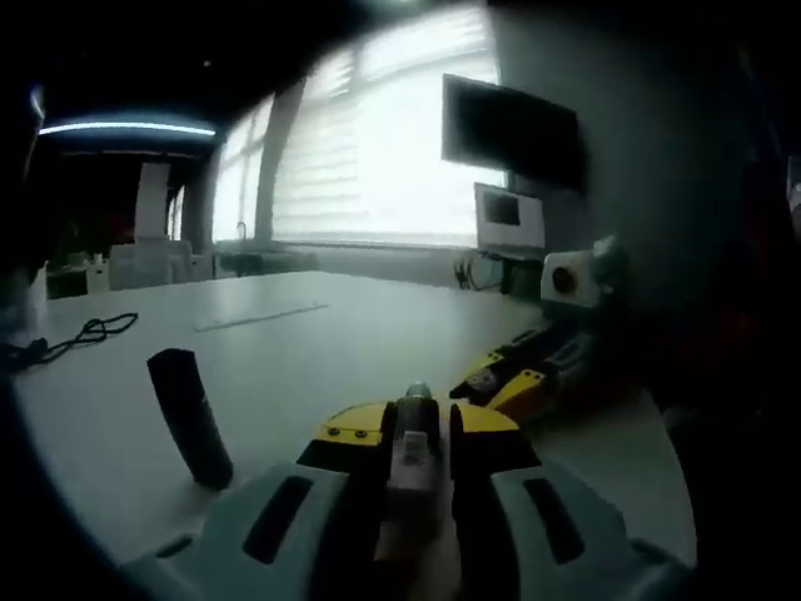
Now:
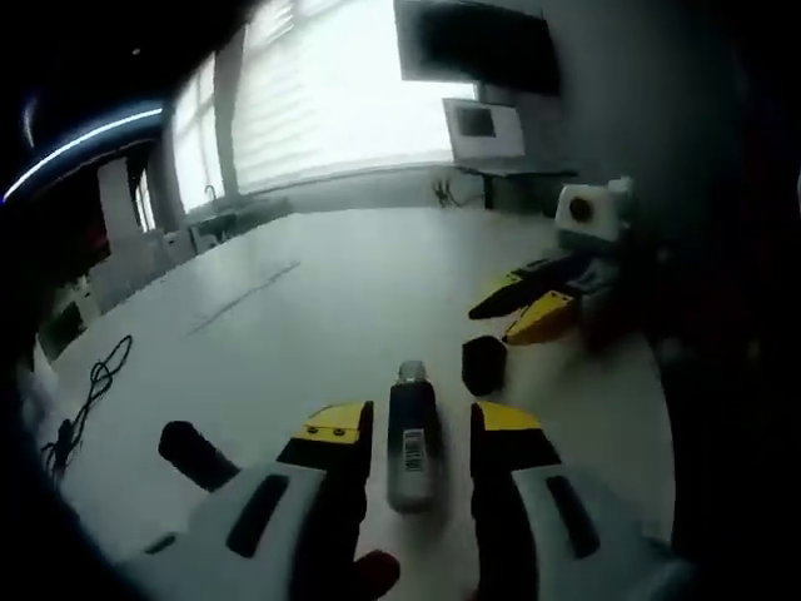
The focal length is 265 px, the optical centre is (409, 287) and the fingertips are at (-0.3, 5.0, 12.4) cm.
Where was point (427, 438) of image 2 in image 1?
[429, 443]
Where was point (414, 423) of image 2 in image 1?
[418, 429]
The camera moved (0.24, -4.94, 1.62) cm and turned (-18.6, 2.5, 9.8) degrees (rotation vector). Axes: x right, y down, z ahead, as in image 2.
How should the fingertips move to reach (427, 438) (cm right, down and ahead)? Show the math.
Match in image 1: (429, 443)
Lens distortion: large, but it mostly cancels out here
Without the rotation = (429, 443) rotated by (18.6, -2.5, -9.8) degrees = (432, 339)
Disparity in y = 339 − 438 = -99 px
Pixels from centre = 339 − 287 = 52 px
Depth = (focal length × move down − pixels from centre × move ahead) / disparity = (265 × (-4.94) − 52 × 1.62) / (-99) = (-1309.1 − 84.24) / (-99) = -1393.34 / (-99) = 14.1 cm
Right of the camera ≈ 1.1 cm
Down from the camera ≈ 9.2 cm
Offset = (right, down, depth) − fingertips = (1.1, 9.2, 14.1) − (-0.3, 5.0, 12.4) = (1.4, 4.2, 1.7) cm
Is that point where the fingertips would close? no
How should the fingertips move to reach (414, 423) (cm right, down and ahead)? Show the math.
Match in image 1: (418, 429)
Lens distortion: small
Without the rotation = (418, 429) rotated by (18.6, -2.5, -9.8) degrees = (421, 330)
Disparity in y = 330 − 423 = -93 px
Pixels from centre = 330 − 287 = 43 px
Depth = (focal length × move down − pixels from centre × move ahead) / disparity = (265 × (-4.94) − 43 × 1.62) / (-93) = (-1309.1 − 69.66) / (-93) = -1378.76 / (-93) = 14.8 cm
Right of the camera ≈ 0.3 cm
Down from the camera ≈ 8.4 cm
Offset = (right, down, depth) − fingertips = (0.3, 8.4, 14.8) − (-0.3, 5.0, 12.4) = (0.6, 3.4, 2.4) cm
Is that point where the fingertips would close? no
